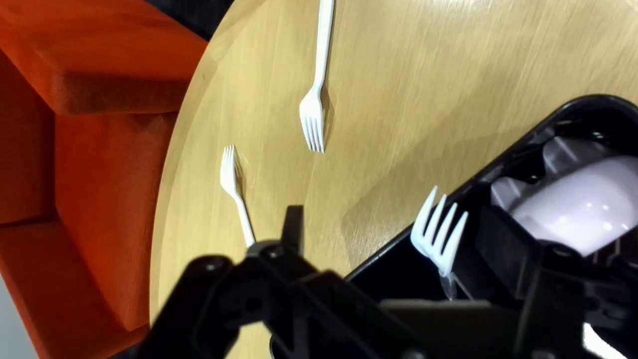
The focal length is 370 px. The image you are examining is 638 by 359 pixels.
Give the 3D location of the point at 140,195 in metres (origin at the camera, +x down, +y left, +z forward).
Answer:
(0.032, 0.410, 0.828)

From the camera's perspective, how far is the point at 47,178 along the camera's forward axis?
3.903 feet

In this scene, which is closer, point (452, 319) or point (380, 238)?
point (452, 319)

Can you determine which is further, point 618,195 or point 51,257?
point 51,257

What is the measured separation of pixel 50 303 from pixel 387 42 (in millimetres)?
1196

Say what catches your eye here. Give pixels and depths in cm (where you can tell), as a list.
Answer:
- holder (568,170): 15.1 cm
- white fork (432,247)

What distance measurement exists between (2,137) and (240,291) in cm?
128.7

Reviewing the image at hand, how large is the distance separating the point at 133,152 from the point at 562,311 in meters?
0.868

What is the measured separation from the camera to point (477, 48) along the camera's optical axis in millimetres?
241

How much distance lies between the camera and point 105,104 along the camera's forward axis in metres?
0.627

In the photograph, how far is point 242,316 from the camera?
4.53 inches

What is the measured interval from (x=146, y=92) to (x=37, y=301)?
0.777m

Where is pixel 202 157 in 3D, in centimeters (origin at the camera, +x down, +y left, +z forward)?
(-3.1, 15.5, 47.3)

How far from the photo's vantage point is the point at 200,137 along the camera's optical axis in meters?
0.467

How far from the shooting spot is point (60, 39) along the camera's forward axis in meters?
0.671

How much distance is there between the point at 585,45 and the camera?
0.673 ft

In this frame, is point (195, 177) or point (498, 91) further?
point (195, 177)

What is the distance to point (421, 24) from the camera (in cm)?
26.2
